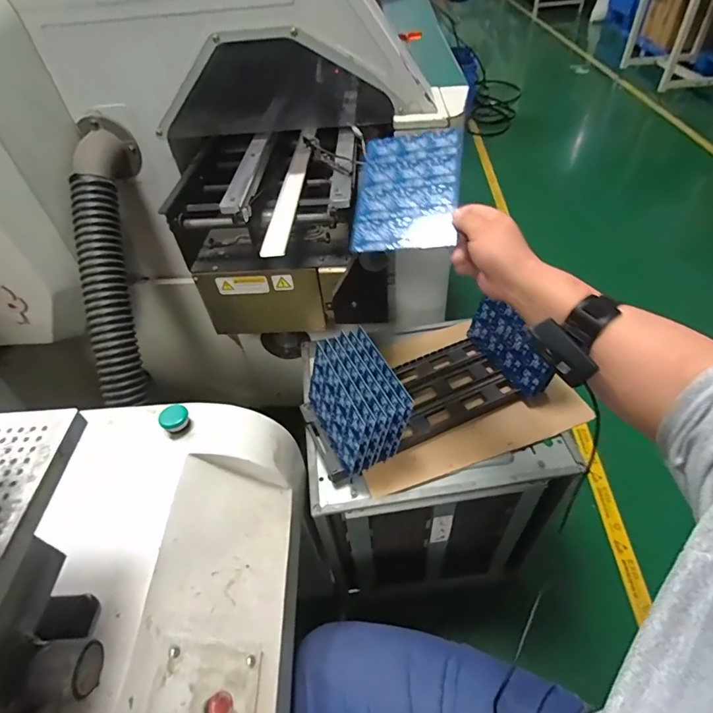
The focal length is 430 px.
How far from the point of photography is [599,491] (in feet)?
4.081

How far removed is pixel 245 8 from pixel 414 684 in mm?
1003

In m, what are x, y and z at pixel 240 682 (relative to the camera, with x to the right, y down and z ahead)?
(-0.123, 0.347, 0.460)

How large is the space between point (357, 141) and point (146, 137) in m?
0.411

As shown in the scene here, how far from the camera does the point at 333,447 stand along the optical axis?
2.447ft

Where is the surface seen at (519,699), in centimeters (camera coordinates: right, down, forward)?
(18.6, 39.1, 49.2)

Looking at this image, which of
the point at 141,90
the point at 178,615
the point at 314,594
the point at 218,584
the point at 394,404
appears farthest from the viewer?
the point at 314,594

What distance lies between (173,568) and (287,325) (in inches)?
21.43

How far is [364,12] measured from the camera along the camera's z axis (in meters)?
0.700

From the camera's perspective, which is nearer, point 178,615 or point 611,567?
point 178,615

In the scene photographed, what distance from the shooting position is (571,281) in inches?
17.94

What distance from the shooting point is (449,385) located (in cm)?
83.9

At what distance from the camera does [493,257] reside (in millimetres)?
487

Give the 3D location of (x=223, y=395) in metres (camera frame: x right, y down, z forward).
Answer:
(-0.420, 0.124, 1.365)

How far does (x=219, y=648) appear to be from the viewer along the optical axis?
1.512 feet

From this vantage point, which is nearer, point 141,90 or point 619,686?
point 619,686

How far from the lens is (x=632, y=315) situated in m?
0.421

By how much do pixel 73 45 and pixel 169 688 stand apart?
960mm

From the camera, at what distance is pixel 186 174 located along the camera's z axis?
0.850m

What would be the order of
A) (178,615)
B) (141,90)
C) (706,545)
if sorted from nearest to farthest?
(706,545)
(178,615)
(141,90)

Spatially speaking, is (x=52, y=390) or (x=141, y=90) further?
(x=52, y=390)

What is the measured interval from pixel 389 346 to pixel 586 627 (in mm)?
841

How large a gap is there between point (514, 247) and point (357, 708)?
56.2 cm
